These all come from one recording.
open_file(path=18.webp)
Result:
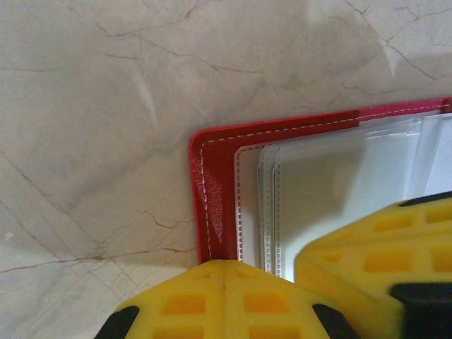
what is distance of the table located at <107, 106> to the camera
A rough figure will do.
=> ~7 cm
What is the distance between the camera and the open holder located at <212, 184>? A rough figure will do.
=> ~9 cm
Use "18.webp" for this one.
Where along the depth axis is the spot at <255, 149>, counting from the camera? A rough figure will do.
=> ~9 cm
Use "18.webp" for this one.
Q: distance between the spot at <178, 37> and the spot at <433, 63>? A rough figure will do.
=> ~10 cm
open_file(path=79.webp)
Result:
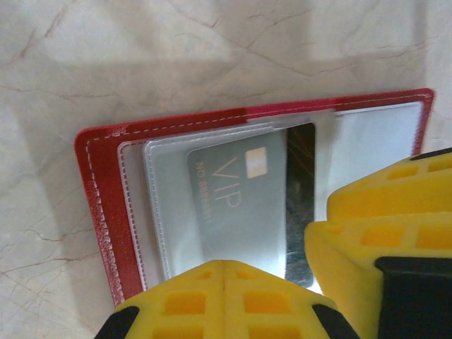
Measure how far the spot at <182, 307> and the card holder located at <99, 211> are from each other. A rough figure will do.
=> ~5 cm
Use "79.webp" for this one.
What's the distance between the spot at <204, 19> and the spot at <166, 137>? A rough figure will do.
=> ~4 cm
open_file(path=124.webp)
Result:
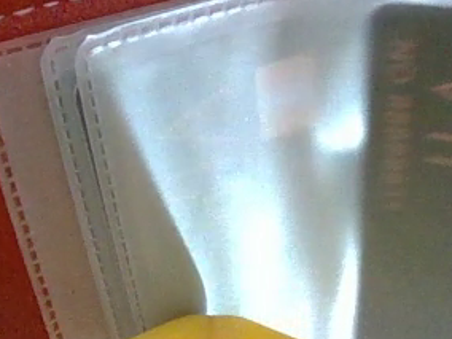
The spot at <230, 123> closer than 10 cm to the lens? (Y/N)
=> Y
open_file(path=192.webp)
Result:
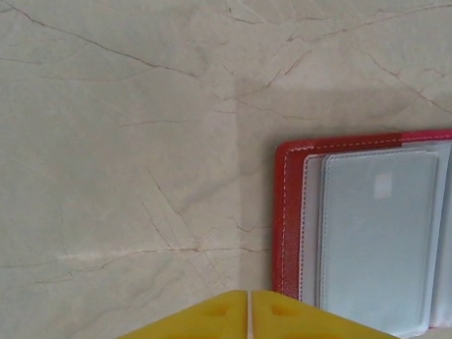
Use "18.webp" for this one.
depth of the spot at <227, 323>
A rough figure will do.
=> ~6 cm
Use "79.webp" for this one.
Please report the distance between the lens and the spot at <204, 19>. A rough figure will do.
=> ~9 cm
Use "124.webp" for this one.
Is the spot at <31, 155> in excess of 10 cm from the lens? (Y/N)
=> N
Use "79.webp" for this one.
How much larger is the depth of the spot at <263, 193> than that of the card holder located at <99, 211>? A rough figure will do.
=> ~2 cm
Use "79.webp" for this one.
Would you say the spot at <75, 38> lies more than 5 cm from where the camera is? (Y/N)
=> Y
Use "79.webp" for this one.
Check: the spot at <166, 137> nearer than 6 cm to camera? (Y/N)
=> N
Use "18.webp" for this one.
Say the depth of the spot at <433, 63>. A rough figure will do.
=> ~10 cm
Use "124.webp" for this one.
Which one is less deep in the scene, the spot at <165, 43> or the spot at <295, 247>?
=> the spot at <165, 43>
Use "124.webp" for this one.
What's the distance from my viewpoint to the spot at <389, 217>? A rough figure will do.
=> ~10 cm
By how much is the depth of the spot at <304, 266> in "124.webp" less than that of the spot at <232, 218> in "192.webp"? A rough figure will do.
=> 6 cm
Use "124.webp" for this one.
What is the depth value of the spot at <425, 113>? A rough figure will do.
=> ~9 cm
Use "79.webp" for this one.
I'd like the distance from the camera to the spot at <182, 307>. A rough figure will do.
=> ~7 cm
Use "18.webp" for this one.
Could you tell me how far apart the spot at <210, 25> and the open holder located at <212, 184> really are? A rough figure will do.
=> ~4 cm
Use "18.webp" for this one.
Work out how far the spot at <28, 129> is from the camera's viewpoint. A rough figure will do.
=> ~6 cm
